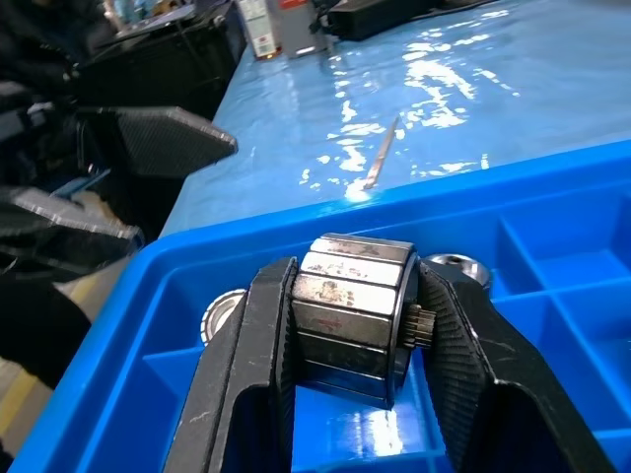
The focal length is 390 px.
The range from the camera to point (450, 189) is 16.7 centimetres.
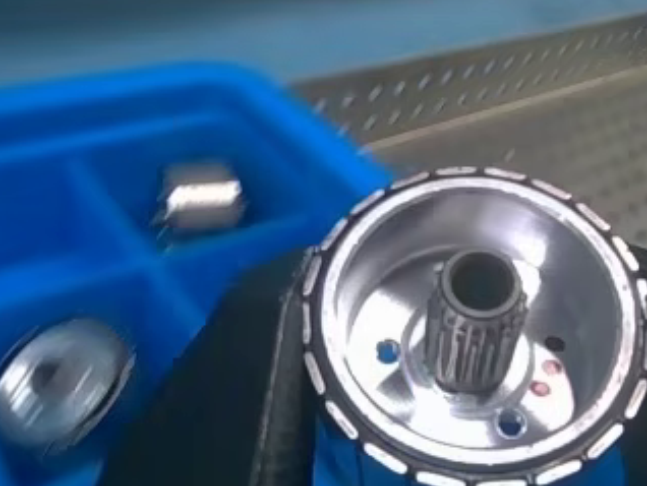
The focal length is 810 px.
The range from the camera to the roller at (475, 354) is 8.0 centimetres.
